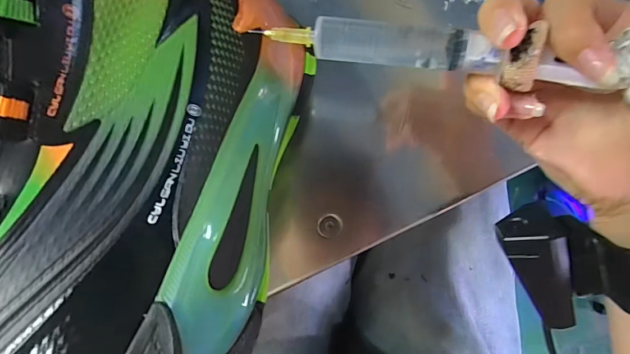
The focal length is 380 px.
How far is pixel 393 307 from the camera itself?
0.340 m

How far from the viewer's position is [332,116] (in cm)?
35.0

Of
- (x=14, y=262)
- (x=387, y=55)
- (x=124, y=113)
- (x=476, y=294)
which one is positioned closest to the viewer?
(x=14, y=262)

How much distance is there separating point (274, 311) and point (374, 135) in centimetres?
17.2

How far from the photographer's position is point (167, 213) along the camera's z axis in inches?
4.71

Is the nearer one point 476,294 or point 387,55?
point 387,55

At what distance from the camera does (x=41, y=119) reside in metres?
0.116

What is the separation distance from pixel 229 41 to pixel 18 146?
78 millimetres

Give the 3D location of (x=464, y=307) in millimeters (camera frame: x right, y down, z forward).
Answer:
(129, 113, 309)

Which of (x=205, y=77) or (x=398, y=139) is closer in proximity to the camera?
(x=205, y=77)

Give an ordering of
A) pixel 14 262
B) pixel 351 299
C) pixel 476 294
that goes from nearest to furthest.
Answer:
pixel 14 262, pixel 476 294, pixel 351 299

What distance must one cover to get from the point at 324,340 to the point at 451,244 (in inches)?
5.73

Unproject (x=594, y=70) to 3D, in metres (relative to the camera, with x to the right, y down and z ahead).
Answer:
(0.102, -0.039, 0.127)

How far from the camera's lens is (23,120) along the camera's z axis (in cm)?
11.4

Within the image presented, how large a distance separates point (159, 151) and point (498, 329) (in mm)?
331

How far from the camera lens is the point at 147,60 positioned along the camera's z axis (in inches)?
5.32

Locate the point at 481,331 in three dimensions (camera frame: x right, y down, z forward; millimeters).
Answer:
(147, 137, 314)

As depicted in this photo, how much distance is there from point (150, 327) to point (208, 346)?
0.053ft

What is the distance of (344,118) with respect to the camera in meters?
0.347

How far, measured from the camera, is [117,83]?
129 millimetres

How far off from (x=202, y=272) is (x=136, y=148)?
43mm

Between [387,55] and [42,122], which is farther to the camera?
[387,55]

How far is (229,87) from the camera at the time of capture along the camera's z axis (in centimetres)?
15.0
